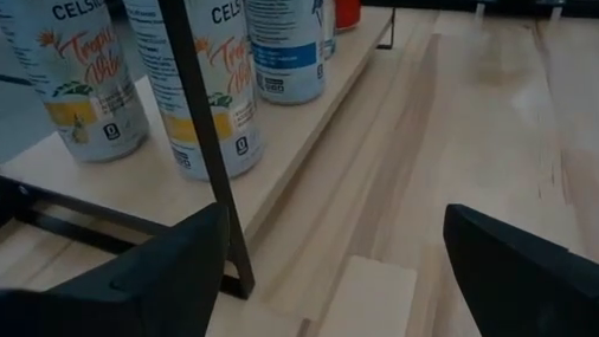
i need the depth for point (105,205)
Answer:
23.0 centimetres
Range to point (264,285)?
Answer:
23.1 centimetres
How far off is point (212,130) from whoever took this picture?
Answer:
15.8 centimetres
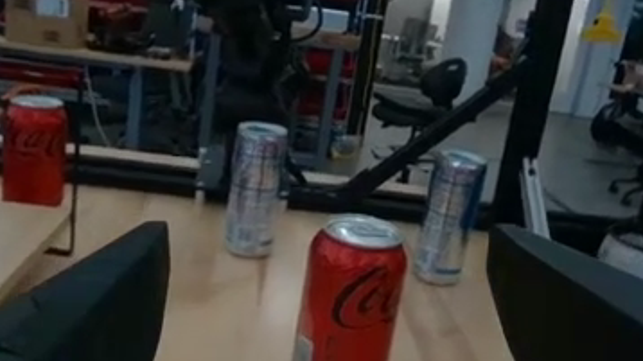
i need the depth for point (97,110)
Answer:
331.9 centimetres
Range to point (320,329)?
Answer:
38.3 centimetres
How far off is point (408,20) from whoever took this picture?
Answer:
478.4 centimetres
